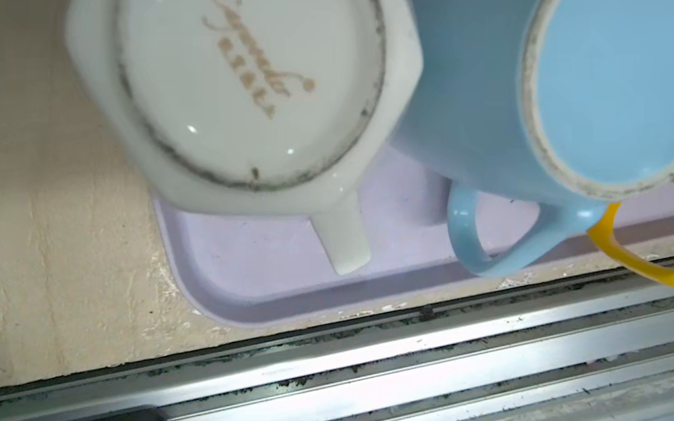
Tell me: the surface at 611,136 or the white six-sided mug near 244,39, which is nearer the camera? The white six-sided mug near 244,39
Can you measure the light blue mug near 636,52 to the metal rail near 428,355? About 7.3 inches
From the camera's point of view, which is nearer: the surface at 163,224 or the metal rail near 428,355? The surface at 163,224
